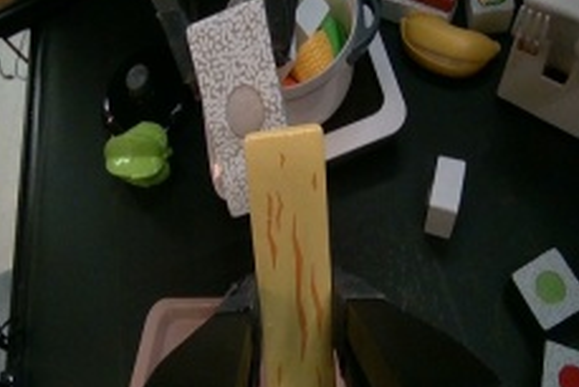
How distant is the green fruit near (135, 158) from the banana near (456, 41)?

Approx. 27.9 centimeters.

longest dimension the banana near (456, 41)

Approx. 7.3 centimeters.

